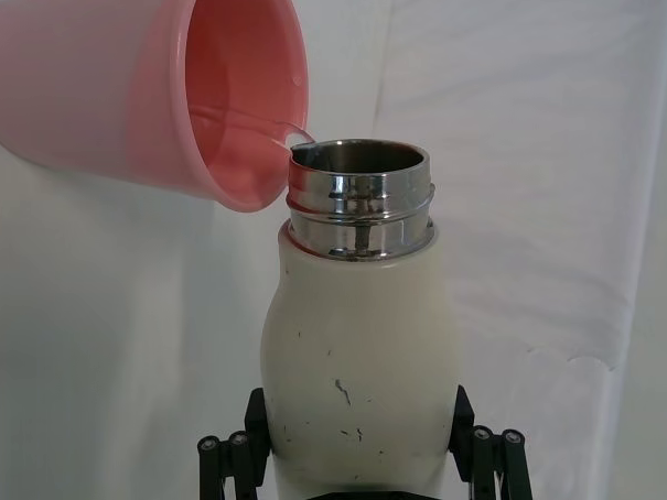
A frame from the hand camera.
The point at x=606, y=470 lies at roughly 417 millimeters from the camera.
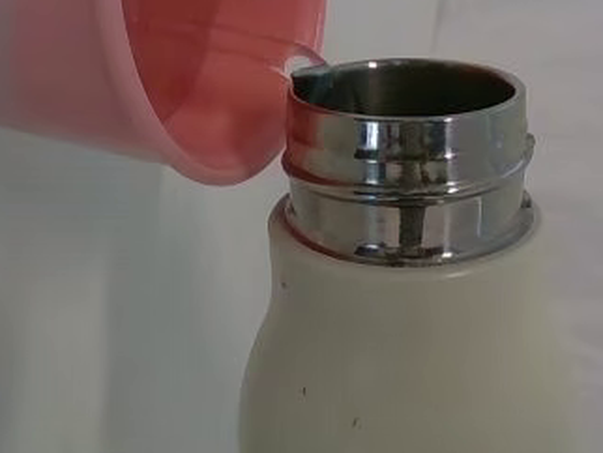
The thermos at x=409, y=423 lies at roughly 120 millimeters from the camera.
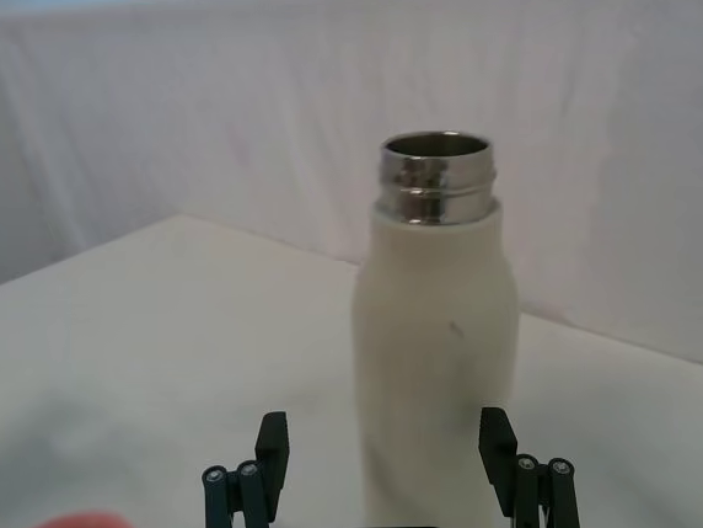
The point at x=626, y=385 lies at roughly 370 millimeters from the camera.
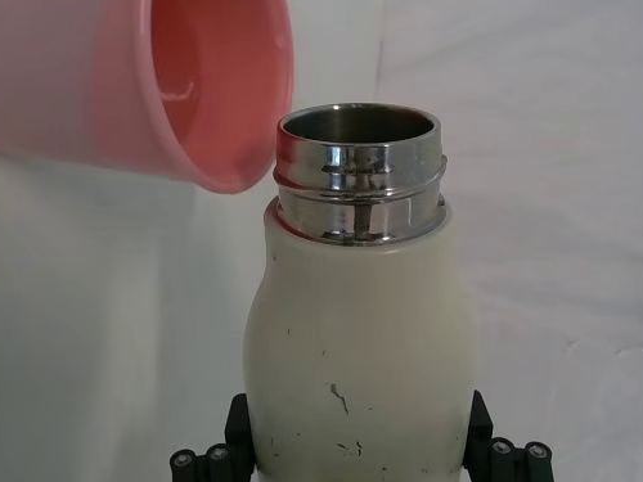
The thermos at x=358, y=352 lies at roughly 122 millimeters from the camera.
